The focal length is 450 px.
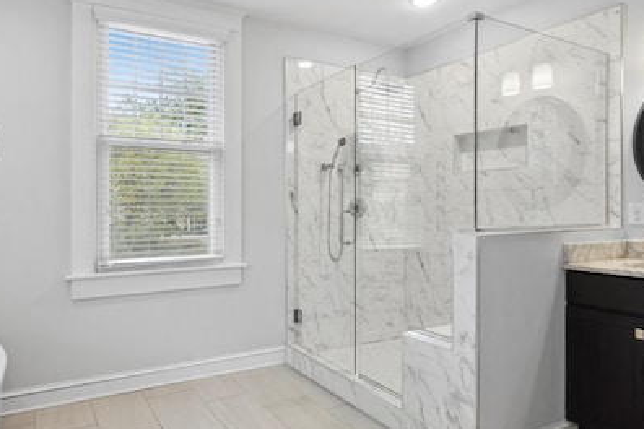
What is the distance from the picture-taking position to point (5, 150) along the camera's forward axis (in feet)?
7.62

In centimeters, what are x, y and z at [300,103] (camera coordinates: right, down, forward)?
(-18, -82, 331)

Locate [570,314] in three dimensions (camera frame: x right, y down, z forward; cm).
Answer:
(122, 50, 244)

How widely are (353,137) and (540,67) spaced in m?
1.10

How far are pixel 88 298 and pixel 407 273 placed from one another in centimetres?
202

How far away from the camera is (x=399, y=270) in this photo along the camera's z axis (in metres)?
3.07

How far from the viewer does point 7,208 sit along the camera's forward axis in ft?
7.66

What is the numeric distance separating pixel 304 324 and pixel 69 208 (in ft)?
5.84

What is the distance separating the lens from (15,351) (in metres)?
2.37

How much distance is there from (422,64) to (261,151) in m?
1.31

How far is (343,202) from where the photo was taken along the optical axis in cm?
306

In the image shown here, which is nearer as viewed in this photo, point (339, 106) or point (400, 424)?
point (400, 424)

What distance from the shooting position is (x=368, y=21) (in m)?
3.39

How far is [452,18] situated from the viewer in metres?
3.43

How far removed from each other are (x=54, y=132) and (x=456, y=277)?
233cm

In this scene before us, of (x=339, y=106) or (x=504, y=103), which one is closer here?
(x=504, y=103)

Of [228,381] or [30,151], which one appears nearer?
[30,151]

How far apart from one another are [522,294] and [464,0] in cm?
201

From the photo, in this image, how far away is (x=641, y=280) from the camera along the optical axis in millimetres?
2197

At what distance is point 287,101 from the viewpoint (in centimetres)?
333

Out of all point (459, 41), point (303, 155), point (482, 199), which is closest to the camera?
point (482, 199)

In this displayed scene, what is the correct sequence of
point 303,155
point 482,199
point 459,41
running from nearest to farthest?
point 482,199 → point 459,41 → point 303,155

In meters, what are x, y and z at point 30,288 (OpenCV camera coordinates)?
(-1.69, 0.43, 2.41)
